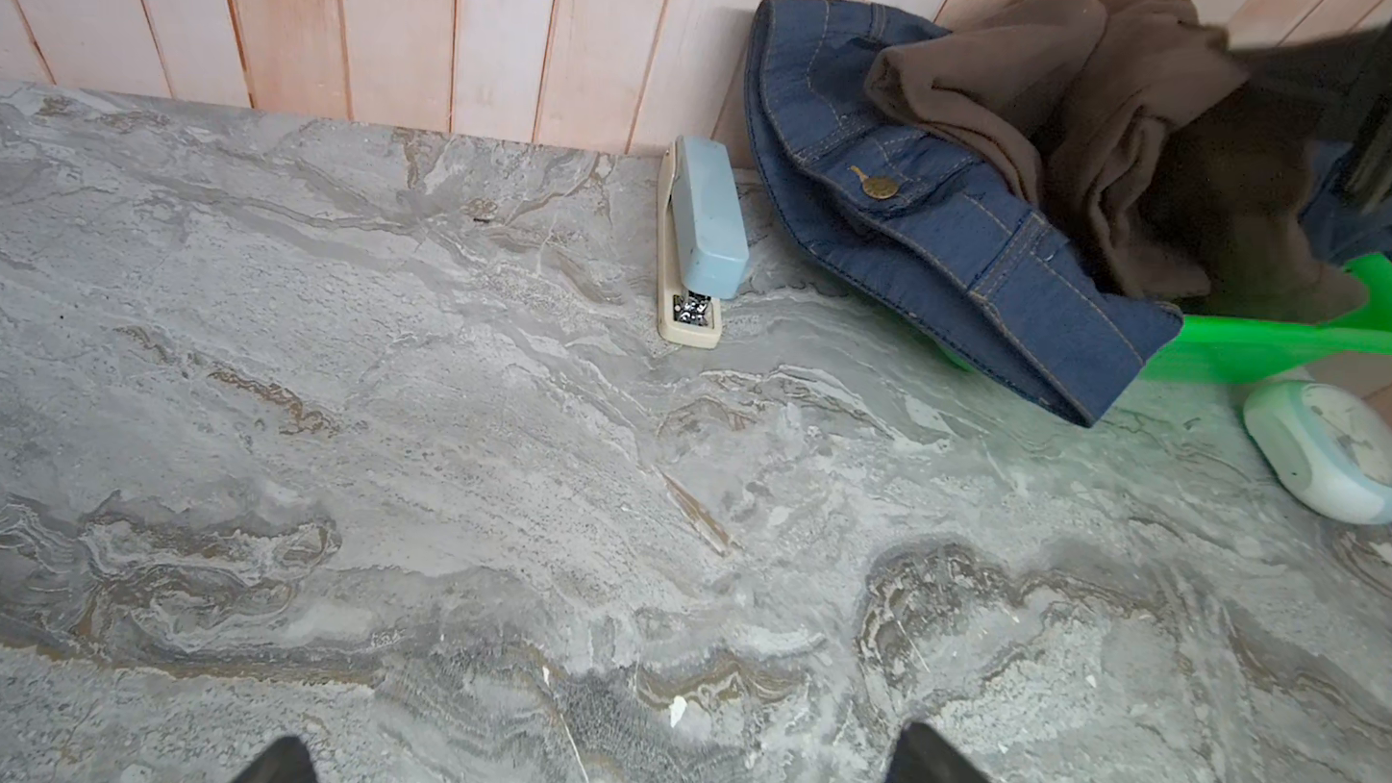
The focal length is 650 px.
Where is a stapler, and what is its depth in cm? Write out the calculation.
Position in the image: (700, 207)
Edge pixels: (702, 138), (702, 347)
Size in the image = 347 - 138 = 209 px
Real size: about 13.6 cm
Depth = focal length * real size / size in the image = 650 * 13.6 / 209 = 42.3 cm
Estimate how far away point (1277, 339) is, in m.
0.40
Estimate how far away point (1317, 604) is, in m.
0.41
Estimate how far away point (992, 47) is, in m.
0.40
